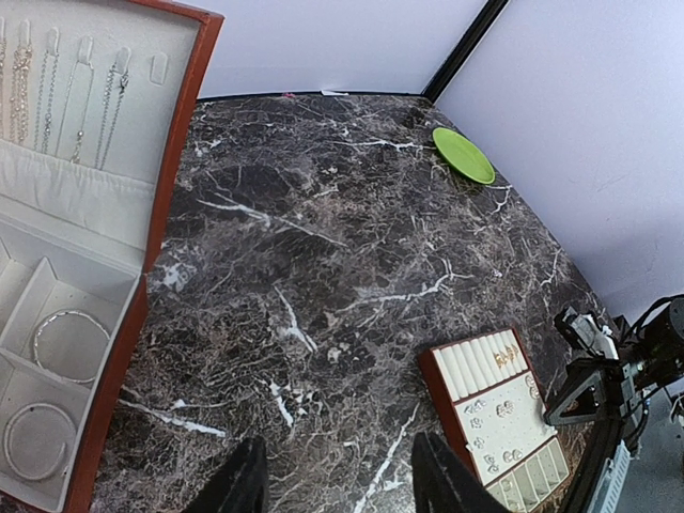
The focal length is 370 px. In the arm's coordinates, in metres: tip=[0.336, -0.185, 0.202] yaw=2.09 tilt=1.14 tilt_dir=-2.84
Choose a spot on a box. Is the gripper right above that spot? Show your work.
Box: pixel (100, 77)
Where the gripper would land: (230, 480)
Offset right in the picture ≈ -0.140 m
Offset up in the picture ≈ 0.170 m
Picture right, in the arm's axes = (cos(yaw), sin(yaw)) = (cos(2.09), sin(2.09)) = (-0.496, 0.868)
Picture up, in the arm's axes = (-sin(yaw), cos(yaw)) = (-0.868, -0.496)
Move = offset right × picture right + offset up × picture up = -0.140 × (-0.496, 0.868) + 0.170 × (-0.868, -0.496) = (-0.078, -0.206) m
Target = tip + move = (0.336, -0.185) + (-0.078, -0.206) = (0.258, -0.391) m
Length of the move = √((-0.078)² + (-0.206)²) = 0.220 m
Lined up (within 0.02 m)? 0.220 ≥ 0.02, so no
